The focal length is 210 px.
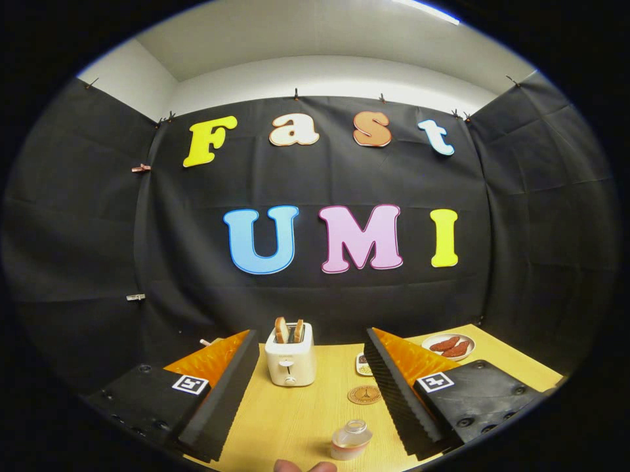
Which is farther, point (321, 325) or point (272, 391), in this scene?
point (321, 325)

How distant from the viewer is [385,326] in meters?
0.810

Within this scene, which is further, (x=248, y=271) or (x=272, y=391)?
(x=248, y=271)

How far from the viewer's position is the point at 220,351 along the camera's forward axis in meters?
0.105

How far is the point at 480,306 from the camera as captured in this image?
85.7cm

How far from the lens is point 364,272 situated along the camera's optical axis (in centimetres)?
82.1

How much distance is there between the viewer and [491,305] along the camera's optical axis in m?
0.824

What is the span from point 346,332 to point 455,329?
482mm

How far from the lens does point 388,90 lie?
0.962 metres

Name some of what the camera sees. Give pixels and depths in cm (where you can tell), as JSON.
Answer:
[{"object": "bottle", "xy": [350, 439]}, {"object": "table", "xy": [283, 419]}, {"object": "toaster", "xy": [290, 354], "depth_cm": 43.9}, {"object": "coaster", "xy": [363, 394], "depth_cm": 38.7}]

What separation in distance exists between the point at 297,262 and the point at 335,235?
18.8 cm

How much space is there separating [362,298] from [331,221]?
375 millimetres

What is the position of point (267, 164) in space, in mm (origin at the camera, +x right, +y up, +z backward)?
(-198, 343, -839)

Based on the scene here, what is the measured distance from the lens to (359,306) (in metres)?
0.809

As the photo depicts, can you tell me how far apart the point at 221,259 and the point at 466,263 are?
1125 mm

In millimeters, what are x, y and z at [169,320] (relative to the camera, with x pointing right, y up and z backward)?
(-671, -435, -747)

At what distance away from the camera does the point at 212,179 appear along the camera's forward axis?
819 millimetres

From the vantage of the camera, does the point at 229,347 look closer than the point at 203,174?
Yes
